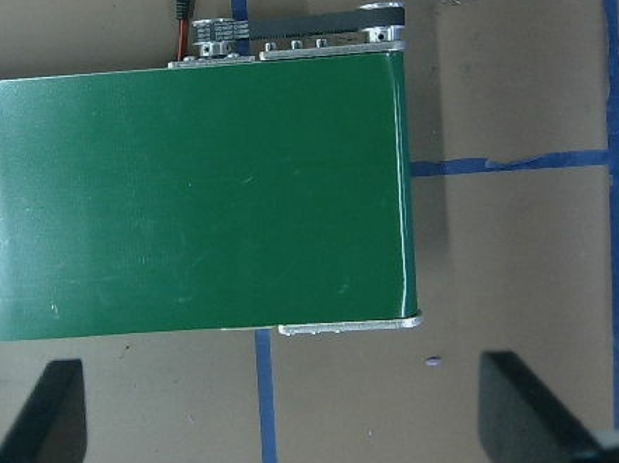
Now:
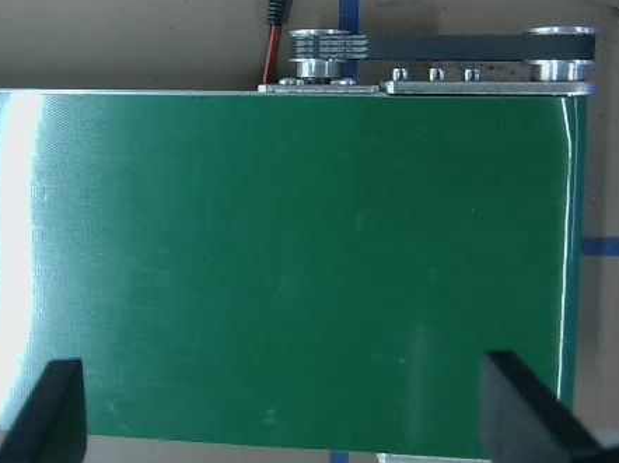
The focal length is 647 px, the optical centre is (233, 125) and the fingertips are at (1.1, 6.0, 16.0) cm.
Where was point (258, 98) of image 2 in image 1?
[167, 72]
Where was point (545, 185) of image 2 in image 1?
[379, 118]
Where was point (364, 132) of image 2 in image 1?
[247, 90]
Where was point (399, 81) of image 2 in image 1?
[269, 51]
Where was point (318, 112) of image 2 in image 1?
[212, 79]
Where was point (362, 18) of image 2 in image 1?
[249, 10]
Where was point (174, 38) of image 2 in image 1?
[105, 35]
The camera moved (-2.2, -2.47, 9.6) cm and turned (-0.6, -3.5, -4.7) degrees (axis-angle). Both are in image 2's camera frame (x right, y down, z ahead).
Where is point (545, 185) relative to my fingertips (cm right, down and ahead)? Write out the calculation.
Same point in image 1: (379, 118)
Lens distortion: small
Corrected for the turn = (379, 118) rotated by (0.6, 3.5, 4.7) degrees = (422, 125)
Disparity in x = 422 − 545 = -123 px
Pixels from centre = 422 − 233 = 189 px
Depth = (focal length × move right − pixels from centre × move ahead) ÷ disparity = (647 × (-2.2) − 189 × 9.6) ÷ (-123) = (-1423.4 − 1814.4) ÷ (-123) = -3237.8 ÷ (-123) = 26.3 cm
Right of the camera = (x − centre x) × depth ÷ focal length = (545 − 233) × 26.3 ÷ 647 = 12.7 cm
Down from the camera = (y − centre y) × depth ÷ focal length = (185 − 125) × 26.3 ÷ 647 = 2.4 cm
Offset = (right, down, depth) − fingertips = (12.7, 2.4, 26.3) − (1.1, 6.0, 16.0) = (11.6, -3.6, 10.3) cm
Between the fingers? no
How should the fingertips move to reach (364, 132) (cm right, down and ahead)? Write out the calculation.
Same point in image 1: (247, 90)
Lens distortion: small
Corrected for the turn = (247, 90) rotated by (0.6, 3.5, 4.7) degrees = (290, 86)
Disparity in x = 290 − 364 = -74 px
Pixels from centre = 290 − 233 = 57 px
Depth = (focal length × move right − pixels from centre × move ahead) ÷ disparity = (647 × (-2.2) − 57 × 9.6) ÷ (-74) = (-1423.4 − 547.2) ÷ (-74) = -1970.6 ÷ (-74) = 26.6 cm
Right of the camera = (x − centre x) × depth ÷ focal length = (364 − 233) × 26.6 ÷ 647 = 5.4 cm
Down from the camera = (y − centre y) × depth ÷ focal length = (132 − 125) × 26.6 ÷ 647 = 0.3 cm
Offset = (right, down, depth) − fingertips = (5.4, 0.3, 26.6) − (1.1, 6.0, 16.0) = (4.3, -5.7, 10.6) cm
Between the fingers? no
